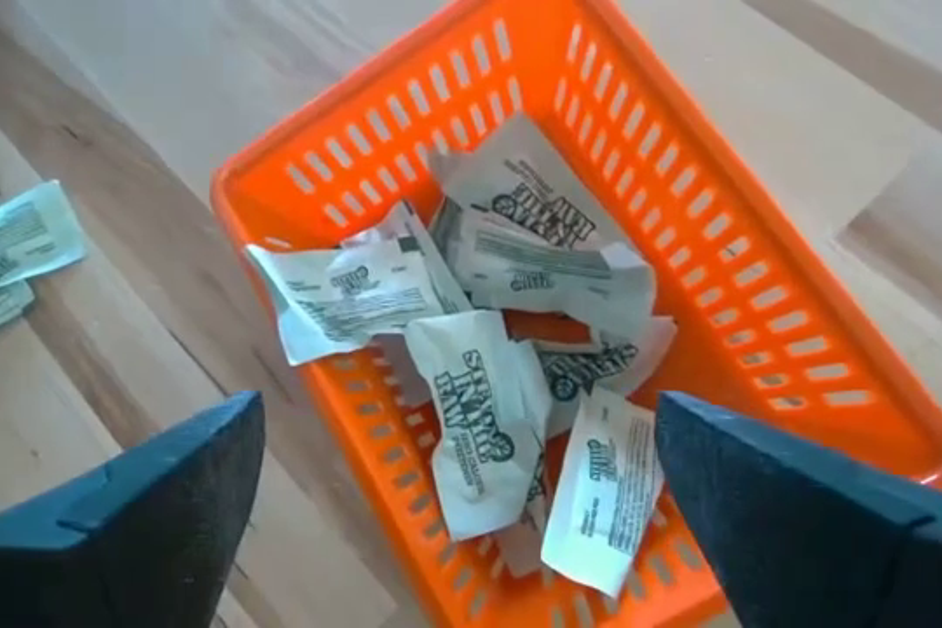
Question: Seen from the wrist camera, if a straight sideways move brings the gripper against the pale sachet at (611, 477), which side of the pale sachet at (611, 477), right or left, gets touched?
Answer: left

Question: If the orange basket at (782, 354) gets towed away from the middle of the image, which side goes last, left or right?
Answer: left

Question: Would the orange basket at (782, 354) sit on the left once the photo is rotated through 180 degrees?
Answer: yes

